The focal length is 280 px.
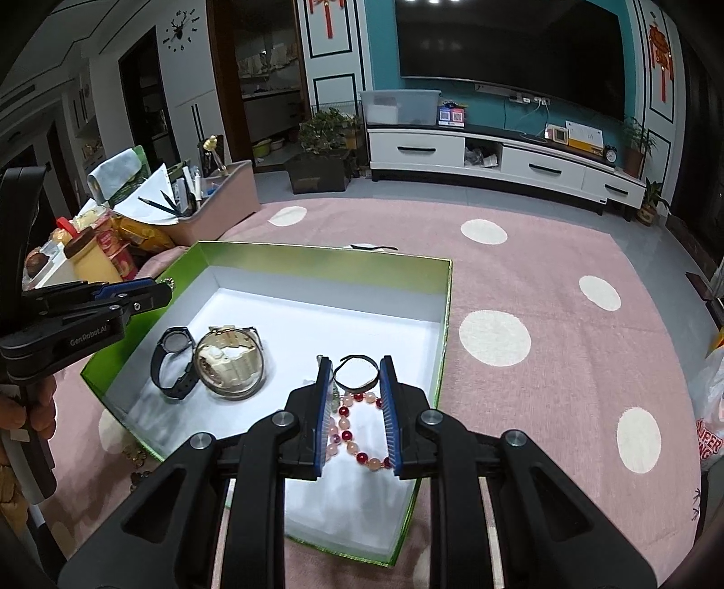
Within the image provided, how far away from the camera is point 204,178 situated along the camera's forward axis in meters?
0.451

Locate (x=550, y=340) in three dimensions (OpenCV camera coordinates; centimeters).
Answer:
(18.9, 4.6, 22.3)

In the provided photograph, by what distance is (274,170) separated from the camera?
91.75 inches

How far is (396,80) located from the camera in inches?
58.71

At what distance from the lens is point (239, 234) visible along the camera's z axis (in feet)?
1.440

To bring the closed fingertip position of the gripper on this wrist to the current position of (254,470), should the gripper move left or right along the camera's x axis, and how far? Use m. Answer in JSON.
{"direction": "left", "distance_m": 0.027}

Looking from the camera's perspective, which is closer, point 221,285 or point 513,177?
point 221,285

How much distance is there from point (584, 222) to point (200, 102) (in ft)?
10.770

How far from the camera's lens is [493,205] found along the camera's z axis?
1.424 metres

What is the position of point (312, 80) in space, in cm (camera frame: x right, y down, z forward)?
(-33.9, -157.5, 159.7)

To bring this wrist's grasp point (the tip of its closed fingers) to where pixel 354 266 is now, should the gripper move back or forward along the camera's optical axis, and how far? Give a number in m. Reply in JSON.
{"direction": "forward", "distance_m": 0.110}

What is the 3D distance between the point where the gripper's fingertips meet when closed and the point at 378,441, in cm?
8.3

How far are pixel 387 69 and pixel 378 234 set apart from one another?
1.801m

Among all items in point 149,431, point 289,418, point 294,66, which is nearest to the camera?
point 289,418

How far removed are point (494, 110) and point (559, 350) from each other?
6.308ft

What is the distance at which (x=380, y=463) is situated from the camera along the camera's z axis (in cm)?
16.3

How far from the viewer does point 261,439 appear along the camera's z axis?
69mm

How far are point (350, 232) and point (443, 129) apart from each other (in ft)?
4.677

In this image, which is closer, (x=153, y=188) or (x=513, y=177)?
(x=153, y=188)

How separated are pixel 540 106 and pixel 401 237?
1880 millimetres

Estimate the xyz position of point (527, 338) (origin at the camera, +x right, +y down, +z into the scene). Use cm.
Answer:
(16.2, 4.2, 23.0)

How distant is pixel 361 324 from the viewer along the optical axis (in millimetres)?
264

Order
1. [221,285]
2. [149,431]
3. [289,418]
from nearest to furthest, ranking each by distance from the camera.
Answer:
[289,418] < [149,431] < [221,285]

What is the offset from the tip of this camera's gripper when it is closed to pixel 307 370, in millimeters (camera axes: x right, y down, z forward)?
(-45, 29, 101)

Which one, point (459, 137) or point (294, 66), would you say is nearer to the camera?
point (459, 137)

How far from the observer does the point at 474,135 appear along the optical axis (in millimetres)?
1355

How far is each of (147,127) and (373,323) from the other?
4304 mm
